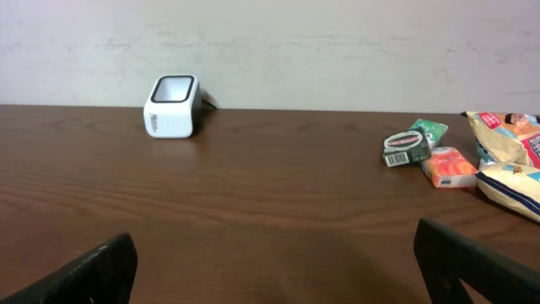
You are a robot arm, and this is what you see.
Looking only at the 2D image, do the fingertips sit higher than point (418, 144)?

No.

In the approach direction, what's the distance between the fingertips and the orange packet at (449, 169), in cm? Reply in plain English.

Projected onto the approach axis, the distance from the fingertips to the orange packet at (449, 169) comes to 25 cm.

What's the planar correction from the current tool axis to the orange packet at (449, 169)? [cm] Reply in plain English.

Aligning the claw with the orange packet at (449, 169) in the gripper's own frame takes 24 cm right and 10 cm down.

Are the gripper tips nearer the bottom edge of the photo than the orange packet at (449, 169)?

Yes.

